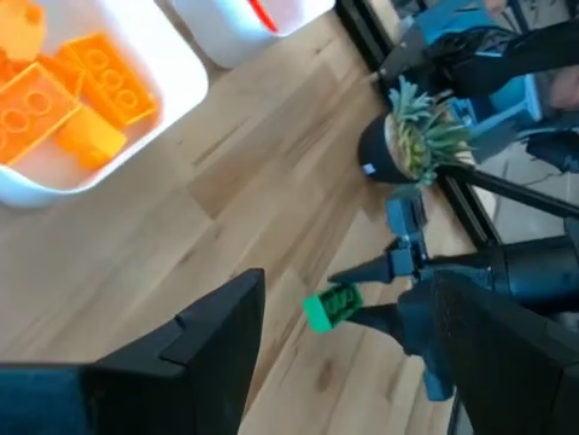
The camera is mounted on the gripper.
Find which of point (510, 47) and point (7, 353) lies farther from the camera. Tell me briefly.
Answer: Point (510, 47) is farther.
what is the distance from camera to point (323, 39) minus the distance to point (551, 65)
(Unit: centimeters) A rough figure will do. Tell me briefly.
Answer: 9 centimetres farther.
What's the camera's distance to point (484, 239) (centimeters)? A rough figure will do. Tell me briefly.
Answer: Estimated at 71 centimetres.
How far does the camera sit from point (542, 359) (centimeters)? A rough figure will do. Tell me briefly.
Answer: About 6 centimetres from the camera.
Along the viewing direction, how far away is point (80, 341) (centimeters)? A rough figure will do. Tell me briefly.
Answer: About 27 centimetres.
If you measured straight from point (542, 359) to point (80, 341) with a ruler, what would you get (centimeters)? A rough figure will do. Tell me briefly.
Answer: Around 28 centimetres, point to point.
